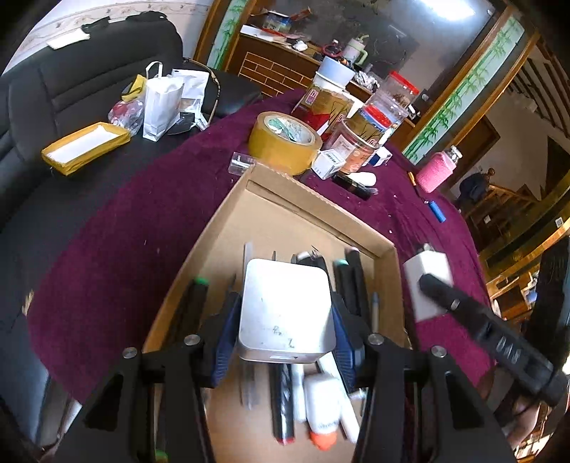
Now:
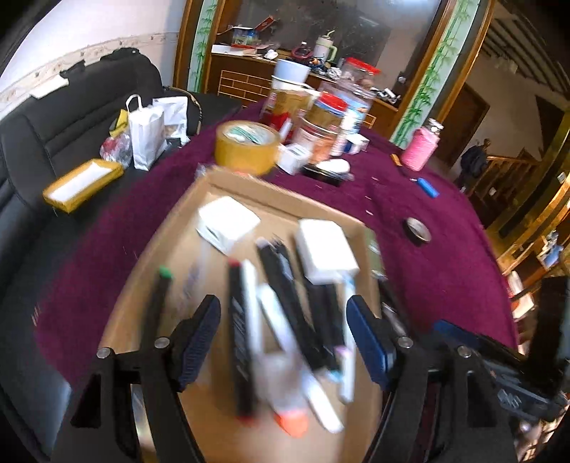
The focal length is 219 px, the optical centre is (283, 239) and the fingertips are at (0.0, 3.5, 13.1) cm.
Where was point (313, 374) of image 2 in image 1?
[345, 393]
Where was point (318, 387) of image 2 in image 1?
[348, 404]
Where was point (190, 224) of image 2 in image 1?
[227, 224]
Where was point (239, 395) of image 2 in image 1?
[278, 416]
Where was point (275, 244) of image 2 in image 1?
[313, 256]
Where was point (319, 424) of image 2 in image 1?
[344, 436]
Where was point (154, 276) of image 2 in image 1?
[189, 281]
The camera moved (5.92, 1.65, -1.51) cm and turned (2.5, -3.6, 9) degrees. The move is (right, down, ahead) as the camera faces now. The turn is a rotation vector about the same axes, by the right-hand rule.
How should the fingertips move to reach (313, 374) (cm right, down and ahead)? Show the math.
Same point in image 1: (345, 393)
Lens distortion: too large to triangulate
Depth by eye ≈ 15.6 cm
Right of the camera ≈ 2.4 cm
Down from the camera ≈ 11.1 cm
Offset = (right, down, depth) − fingertips = (2.4, 11.1, 15.6) − (0.0, 3.5, 13.1) = (2.4, 7.6, 2.5) cm
Is that point where the fingertips would close? no
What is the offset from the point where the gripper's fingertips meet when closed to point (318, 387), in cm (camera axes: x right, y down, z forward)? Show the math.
Same point in image 1: (348, 404)
Lens distortion: too large to triangulate
Depth by eye ≈ 15.0 cm
Right of the camera ≈ 2.9 cm
Down from the camera ≈ 12.2 cm
Offset = (right, down, depth) − fingertips = (2.9, 12.2, 15.0) − (0.0, 3.5, 13.1) = (2.9, 8.7, 1.9) cm
Is that point where the fingertips would close? no
